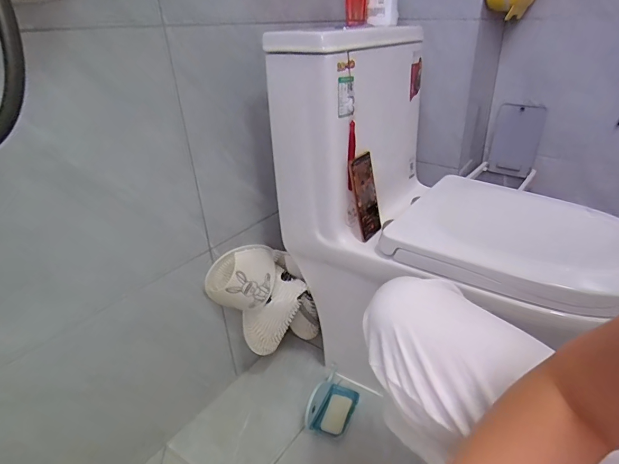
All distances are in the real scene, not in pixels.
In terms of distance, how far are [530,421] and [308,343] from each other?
81.1cm

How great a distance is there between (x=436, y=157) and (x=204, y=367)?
34.37 inches

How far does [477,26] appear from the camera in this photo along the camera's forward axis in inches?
39.61

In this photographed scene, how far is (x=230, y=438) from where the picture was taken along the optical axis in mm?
852

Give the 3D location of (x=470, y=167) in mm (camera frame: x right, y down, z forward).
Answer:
(583, -234, 1365)

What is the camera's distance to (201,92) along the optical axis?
71.0 centimetres

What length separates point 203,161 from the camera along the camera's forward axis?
74.5cm

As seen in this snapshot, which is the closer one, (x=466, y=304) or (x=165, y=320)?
(x=466, y=304)

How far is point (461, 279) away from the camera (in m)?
0.637

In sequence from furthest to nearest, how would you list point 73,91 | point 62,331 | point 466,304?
point 62,331
point 73,91
point 466,304

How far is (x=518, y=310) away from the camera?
1.959 feet

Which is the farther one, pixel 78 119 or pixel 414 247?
pixel 414 247

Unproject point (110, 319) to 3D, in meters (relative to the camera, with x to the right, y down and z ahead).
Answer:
(-0.339, 0.152, 0.711)

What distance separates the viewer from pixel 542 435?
293 mm

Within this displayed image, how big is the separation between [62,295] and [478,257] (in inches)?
25.65

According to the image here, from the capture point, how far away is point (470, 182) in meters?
0.884

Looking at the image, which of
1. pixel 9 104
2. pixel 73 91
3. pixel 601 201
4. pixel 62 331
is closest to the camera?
pixel 9 104

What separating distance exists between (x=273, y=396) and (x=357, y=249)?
0.442 m

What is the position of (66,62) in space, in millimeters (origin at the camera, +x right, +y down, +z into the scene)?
(-316, -223, 547)

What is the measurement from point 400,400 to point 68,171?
0.541m

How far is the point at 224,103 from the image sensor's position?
0.745 m

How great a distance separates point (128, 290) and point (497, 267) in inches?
24.63

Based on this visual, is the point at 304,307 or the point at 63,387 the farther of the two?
the point at 304,307
